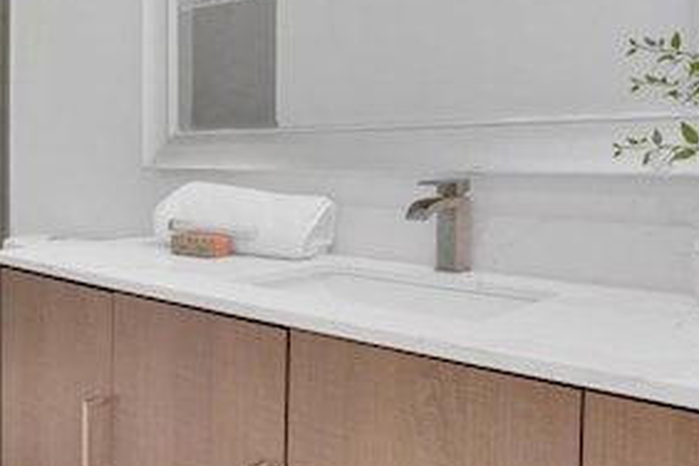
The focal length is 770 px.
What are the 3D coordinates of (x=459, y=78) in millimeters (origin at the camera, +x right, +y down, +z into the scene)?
(195, -292, 1472)

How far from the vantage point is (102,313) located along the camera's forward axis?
4.28 ft

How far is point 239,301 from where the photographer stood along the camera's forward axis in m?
1.11

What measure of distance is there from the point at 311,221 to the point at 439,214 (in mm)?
262

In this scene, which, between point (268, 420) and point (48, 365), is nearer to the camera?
point (268, 420)

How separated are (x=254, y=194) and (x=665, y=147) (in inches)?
29.8

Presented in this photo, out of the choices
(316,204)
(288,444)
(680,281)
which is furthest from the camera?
(316,204)

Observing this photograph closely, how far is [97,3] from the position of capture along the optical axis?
6.64ft

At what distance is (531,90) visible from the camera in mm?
1397

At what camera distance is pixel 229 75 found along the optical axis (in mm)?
1788

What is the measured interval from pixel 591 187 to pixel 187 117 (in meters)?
0.96

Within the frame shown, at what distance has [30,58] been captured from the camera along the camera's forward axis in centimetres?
224

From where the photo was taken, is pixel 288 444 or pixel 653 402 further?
pixel 288 444

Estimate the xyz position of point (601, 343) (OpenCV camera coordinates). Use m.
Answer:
(0.27, 0.12, 0.94)

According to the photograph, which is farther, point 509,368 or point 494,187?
point 494,187

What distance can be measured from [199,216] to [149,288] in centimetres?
45

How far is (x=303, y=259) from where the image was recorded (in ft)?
5.12

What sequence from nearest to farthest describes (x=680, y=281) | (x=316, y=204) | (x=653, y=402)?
(x=653, y=402) → (x=680, y=281) → (x=316, y=204)

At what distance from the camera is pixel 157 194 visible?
1948 mm

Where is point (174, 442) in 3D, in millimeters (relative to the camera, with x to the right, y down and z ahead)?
(-281, 328, 1214)

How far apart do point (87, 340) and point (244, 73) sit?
74 centimetres

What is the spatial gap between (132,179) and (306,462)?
1156 millimetres

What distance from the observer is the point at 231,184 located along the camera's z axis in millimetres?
1793
